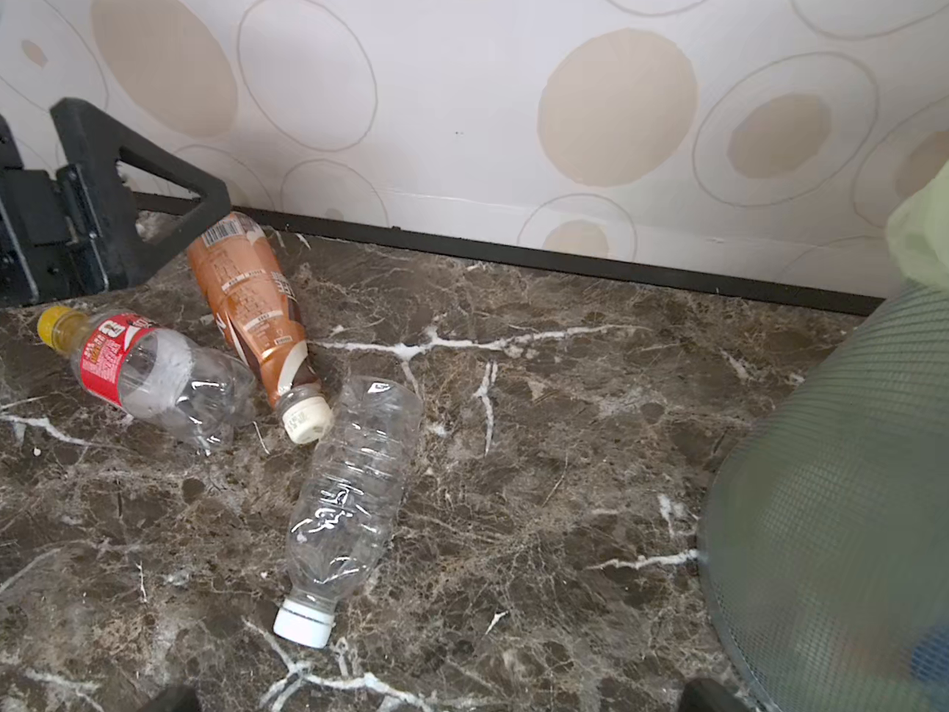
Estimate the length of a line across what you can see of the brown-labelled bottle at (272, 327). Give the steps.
Physical size ≈ 5.1 cm
Edge pixels: (231, 347), (300, 314)
Size in the image = √((300 − 231)² + (347 − 314)²) = 76 px
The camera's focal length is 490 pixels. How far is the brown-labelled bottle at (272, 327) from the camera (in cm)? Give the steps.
Distance = focal length × physical size / size in the image = 490 × 5.1 / 76 = 32.9 cm
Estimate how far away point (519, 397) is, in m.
0.367
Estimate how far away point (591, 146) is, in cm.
36.6
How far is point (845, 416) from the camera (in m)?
0.203
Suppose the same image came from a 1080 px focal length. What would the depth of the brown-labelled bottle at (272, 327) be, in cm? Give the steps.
Distance = focal length × physical size / size in the image = 1080 × 5.1 / 76 = 72.5 cm
